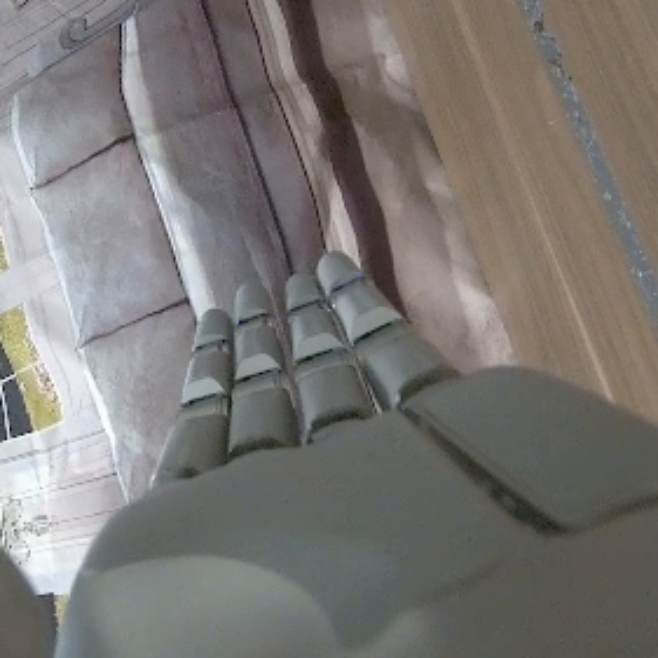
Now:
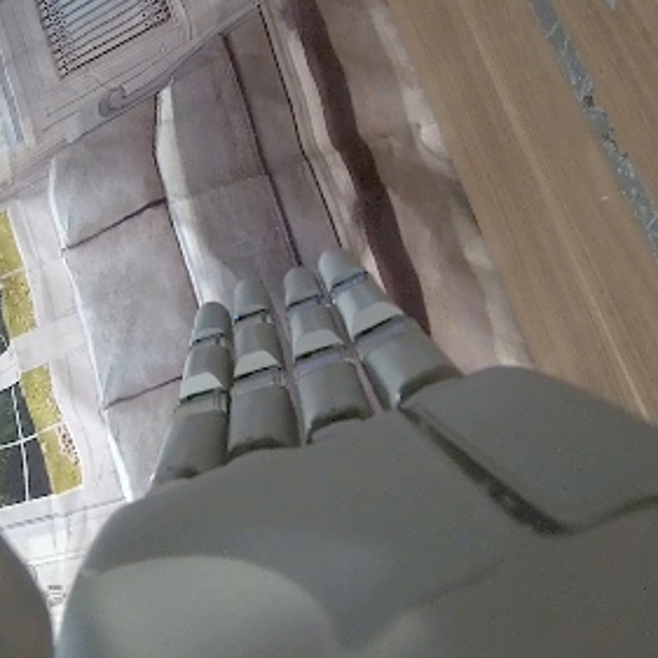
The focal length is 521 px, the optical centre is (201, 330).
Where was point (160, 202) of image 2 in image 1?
[128, 138]
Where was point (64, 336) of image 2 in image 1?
[36, 276]
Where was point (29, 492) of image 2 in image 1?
[10, 431]
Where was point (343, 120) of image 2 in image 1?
[309, 50]
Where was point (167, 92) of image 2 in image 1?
[131, 22]
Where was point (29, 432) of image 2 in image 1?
[6, 373]
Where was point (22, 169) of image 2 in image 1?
out of view
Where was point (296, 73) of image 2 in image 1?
[261, 0]
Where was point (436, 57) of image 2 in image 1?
out of view
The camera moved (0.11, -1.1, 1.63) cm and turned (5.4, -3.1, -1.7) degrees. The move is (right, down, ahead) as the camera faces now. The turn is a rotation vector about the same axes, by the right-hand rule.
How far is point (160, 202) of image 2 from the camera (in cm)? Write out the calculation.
Match in image 1: (128, 138)
Lens distortion: small, but non-square pixels can throw off triangulation
Depth ≈ 60.0 cm
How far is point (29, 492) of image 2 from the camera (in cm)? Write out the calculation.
Match in image 1: (10, 431)
Lens distortion: small, but non-square pixels can throw off triangulation
Depth ≈ 68.8 cm
